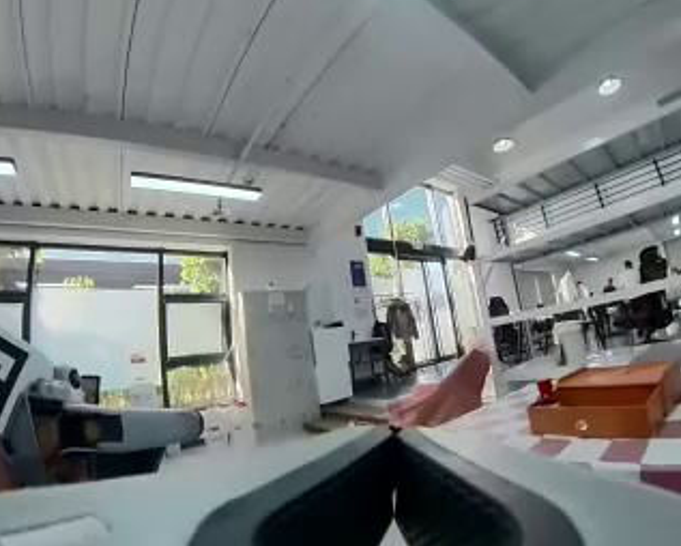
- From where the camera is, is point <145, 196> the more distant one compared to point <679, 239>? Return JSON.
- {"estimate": false}
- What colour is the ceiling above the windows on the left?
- White
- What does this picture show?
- It shows a bright, high-ceilinged workspace with large windows, a railed upper level and people in the background, seen past dark gripper jaws, with a wooden box on a checked cloth to the right.
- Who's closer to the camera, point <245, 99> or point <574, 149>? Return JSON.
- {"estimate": "point <574, 149>"}
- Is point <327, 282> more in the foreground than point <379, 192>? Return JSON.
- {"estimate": false}
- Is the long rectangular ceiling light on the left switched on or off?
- The long ceiling light is switched on.
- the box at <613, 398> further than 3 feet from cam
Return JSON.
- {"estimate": false}
